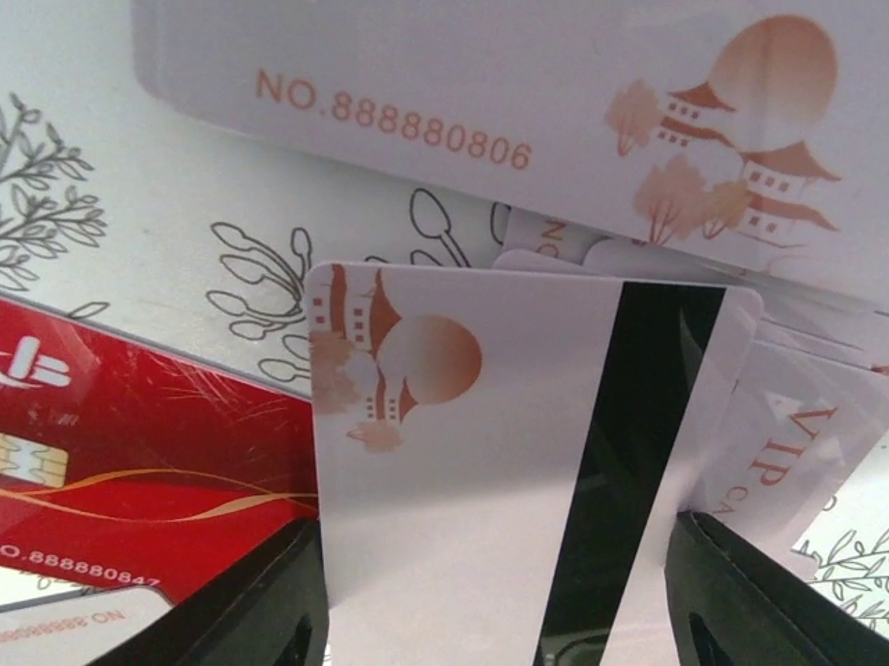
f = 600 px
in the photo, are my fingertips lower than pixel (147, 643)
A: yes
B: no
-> B: no
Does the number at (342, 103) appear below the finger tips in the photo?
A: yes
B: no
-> B: no
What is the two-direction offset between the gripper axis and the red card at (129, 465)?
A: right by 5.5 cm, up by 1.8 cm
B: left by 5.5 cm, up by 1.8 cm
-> B: left by 5.5 cm, up by 1.8 cm
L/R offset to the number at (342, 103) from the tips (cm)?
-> Left by 1.7 cm.
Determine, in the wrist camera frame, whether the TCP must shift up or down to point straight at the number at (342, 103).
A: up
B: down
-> A: up
